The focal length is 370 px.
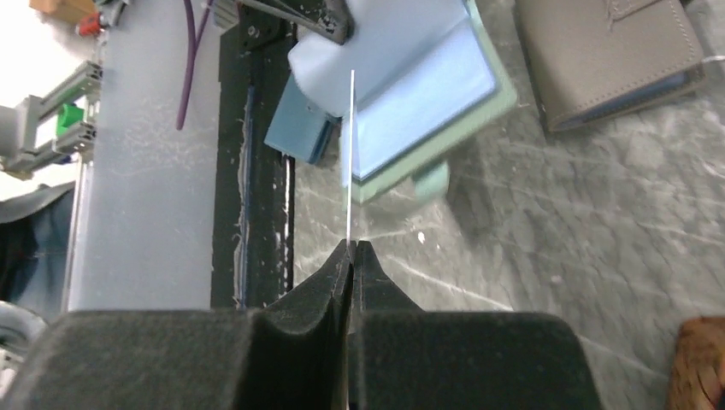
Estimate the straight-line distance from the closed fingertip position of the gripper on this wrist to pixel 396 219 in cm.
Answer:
14.7

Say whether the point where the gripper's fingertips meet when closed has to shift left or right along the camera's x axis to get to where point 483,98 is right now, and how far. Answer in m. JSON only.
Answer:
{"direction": "right", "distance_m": 0.055}

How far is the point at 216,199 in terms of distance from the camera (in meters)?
0.43

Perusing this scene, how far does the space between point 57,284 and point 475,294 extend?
0.87 m

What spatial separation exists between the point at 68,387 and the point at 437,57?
0.19 m

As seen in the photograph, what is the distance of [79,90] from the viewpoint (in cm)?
72.9

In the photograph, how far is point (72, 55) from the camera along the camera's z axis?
6.840 ft

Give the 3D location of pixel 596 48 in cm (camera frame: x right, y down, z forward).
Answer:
(12.9, -8.8, 20.9)

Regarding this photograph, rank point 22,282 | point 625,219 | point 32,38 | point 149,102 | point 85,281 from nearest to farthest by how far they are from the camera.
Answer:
point 625,219 < point 149,102 < point 85,281 < point 22,282 < point 32,38

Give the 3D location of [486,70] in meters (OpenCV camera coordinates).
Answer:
(0.052, -0.059, 0.164)

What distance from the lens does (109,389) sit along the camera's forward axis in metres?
0.03

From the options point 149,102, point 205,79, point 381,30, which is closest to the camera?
point 381,30

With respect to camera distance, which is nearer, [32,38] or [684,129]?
[684,129]

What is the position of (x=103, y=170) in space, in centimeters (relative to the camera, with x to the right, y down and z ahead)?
(-45.6, -5.6, 62.9)

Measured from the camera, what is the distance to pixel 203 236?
1.418 ft

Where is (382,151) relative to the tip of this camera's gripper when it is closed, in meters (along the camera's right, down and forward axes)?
(0.013, -0.045, 0.043)

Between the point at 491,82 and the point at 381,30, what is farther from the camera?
the point at 381,30

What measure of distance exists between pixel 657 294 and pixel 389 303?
0.19 meters

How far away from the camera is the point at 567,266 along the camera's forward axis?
22.3 cm

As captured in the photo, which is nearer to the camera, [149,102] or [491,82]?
[491,82]

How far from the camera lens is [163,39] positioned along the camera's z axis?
0.57 m

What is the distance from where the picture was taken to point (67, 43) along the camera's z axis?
2075 mm

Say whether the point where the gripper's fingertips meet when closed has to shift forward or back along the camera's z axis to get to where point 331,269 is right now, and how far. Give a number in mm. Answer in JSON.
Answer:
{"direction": "back", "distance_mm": 40}

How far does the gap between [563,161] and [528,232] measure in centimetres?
5.0

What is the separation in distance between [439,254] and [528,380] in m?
0.24

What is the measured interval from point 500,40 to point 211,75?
36.3 cm

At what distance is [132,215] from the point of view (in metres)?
0.55
